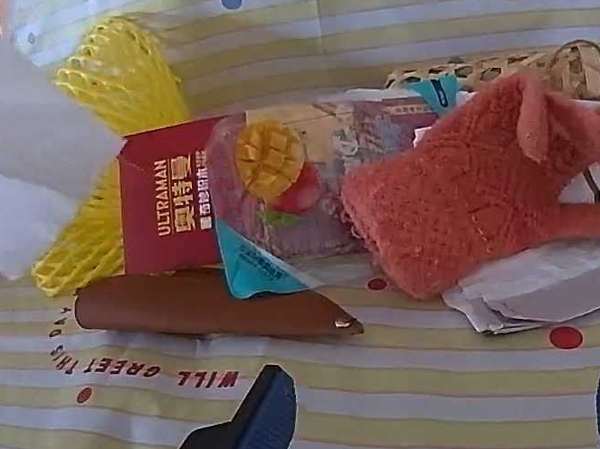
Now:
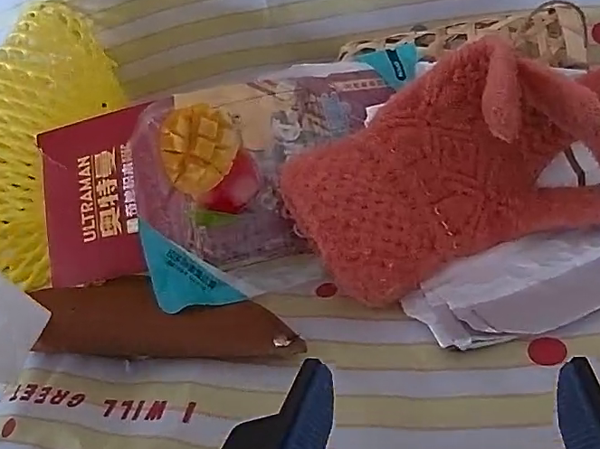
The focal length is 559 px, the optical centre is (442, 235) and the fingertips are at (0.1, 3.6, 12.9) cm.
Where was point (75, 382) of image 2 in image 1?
[149, 356]
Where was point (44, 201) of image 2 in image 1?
[120, 198]
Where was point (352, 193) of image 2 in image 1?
[405, 201]
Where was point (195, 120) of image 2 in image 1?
[267, 134]
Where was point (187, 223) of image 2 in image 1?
[258, 222]
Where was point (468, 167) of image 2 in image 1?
[500, 183]
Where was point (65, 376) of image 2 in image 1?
[139, 351]
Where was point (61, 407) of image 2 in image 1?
[138, 377]
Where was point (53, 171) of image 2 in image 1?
[130, 172]
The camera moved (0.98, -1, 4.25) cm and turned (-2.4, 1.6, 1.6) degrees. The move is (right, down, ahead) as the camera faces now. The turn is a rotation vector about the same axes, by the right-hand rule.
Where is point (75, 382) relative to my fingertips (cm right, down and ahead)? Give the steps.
In image 1: (149, 356)
Lens distortion: too large to triangulate
Depth ≈ 19.5 cm
Right of the camera ≈ -15.7 cm
Down from the camera ≈ 6.3 cm
Offset = (right, down, depth) - fingertips = (-15.7, 6.3, 19.5) - (0.1, 3.6, 12.9) = (-15.8, 2.7, 6.6) cm
Between the fingers? no
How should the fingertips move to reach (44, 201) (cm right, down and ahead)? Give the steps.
In image 1: (120, 198)
Lens distortion: too large to triangulate
Depth ≈ 22.6 cm
Right of the camera ≈ -19.8 cm
Down from the camera ≈ -1.7 cm
Offset = (right, down, depth) - fingertips = (-19.8, -1.7, 22.6) - (0.1, 3.6, 12.9) = (-19.9, -5.3, 9.7) cm
Between the fingers? no
